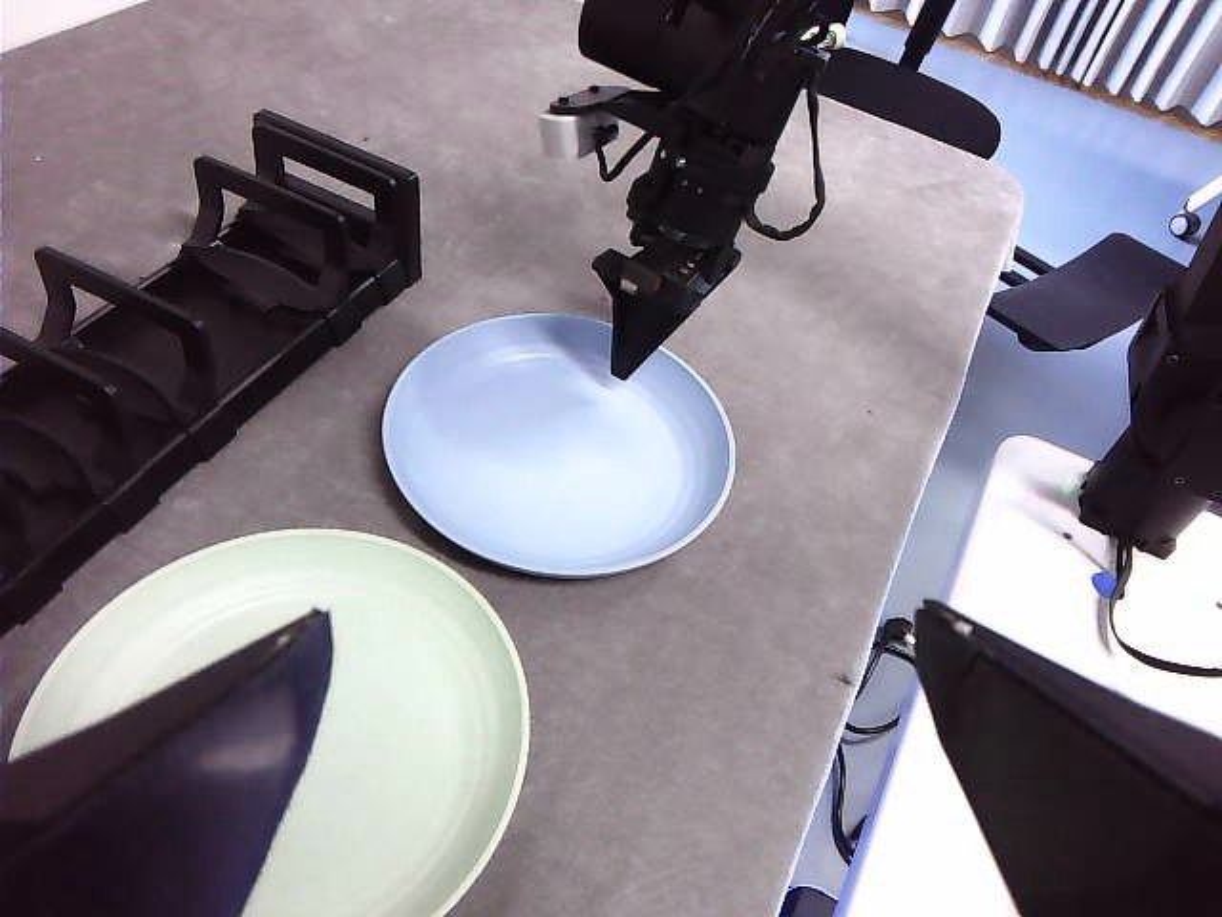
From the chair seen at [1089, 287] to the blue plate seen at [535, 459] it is 47.3 inches.
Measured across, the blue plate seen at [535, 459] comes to 8.0 inches.
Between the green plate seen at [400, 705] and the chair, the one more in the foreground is the green plate.
